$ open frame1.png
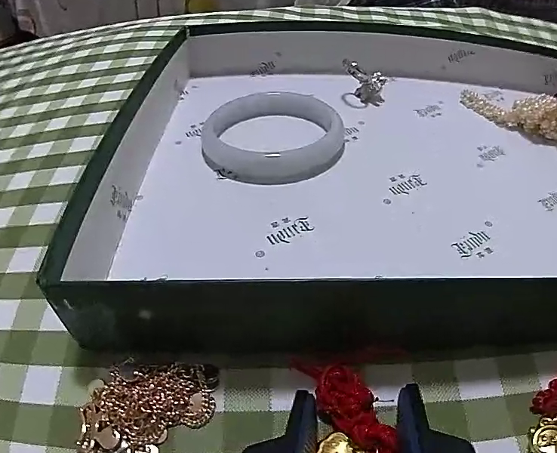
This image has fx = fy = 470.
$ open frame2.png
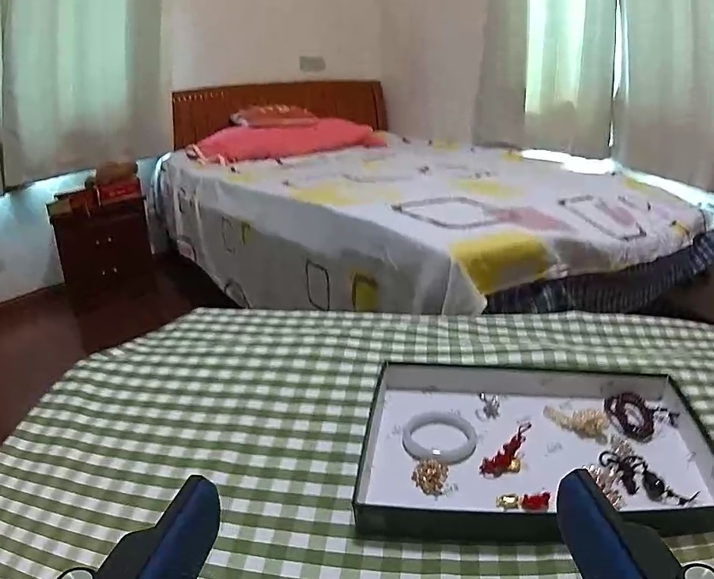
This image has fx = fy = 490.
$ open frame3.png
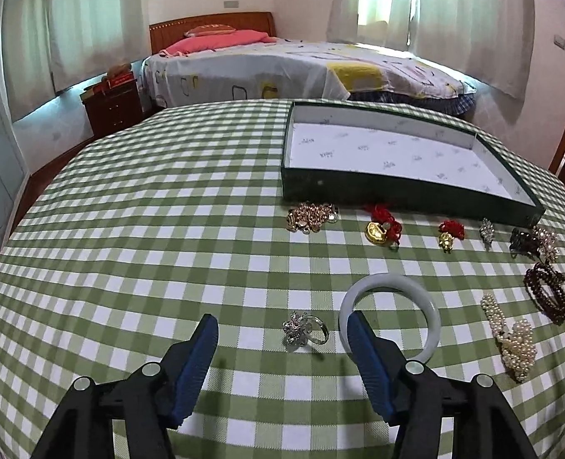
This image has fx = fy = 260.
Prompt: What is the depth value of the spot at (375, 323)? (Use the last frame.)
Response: around 15 cm

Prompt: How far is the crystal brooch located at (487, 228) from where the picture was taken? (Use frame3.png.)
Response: around 20 cm

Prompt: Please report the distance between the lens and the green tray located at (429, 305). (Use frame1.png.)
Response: around 12 cm

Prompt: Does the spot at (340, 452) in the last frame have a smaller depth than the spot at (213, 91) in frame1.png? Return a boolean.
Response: true

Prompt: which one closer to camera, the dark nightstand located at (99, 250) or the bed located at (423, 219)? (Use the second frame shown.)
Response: the bed

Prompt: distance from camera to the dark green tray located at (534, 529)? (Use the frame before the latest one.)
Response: around 31 cm

